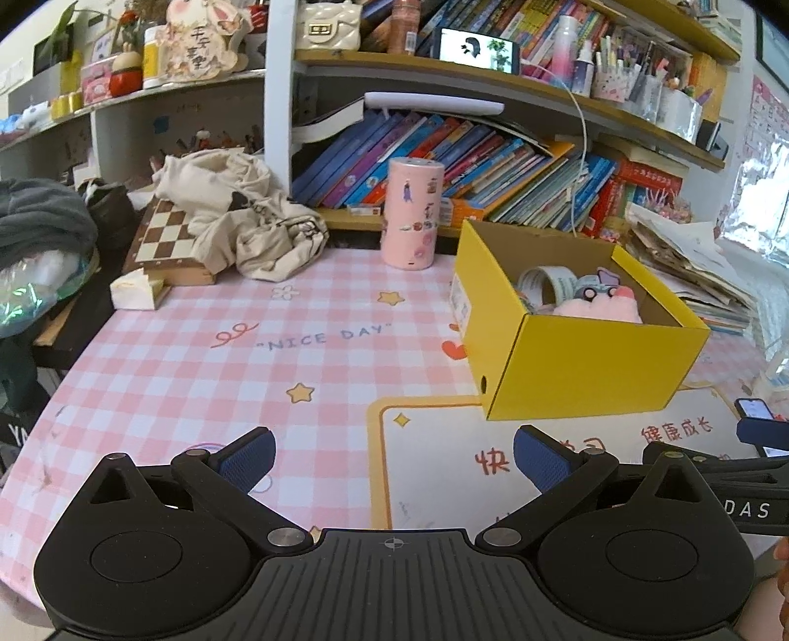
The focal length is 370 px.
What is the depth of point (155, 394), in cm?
30.7
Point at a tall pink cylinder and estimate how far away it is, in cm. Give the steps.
Location: (412, 205)
Endpoints: (383, 211), (438, 216)
Size in the image = sqrt((438 - 383)^2 + (216 - 211)^2) = 55 px
Actual size: about 8.1 cm
Depth = focal length * actual size / size in the image = 370 * 8.1 / 55 = 54.5 cm
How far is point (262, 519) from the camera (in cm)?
6.3
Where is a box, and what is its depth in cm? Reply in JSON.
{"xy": [532, 366], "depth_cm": 28.8}
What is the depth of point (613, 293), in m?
0.340
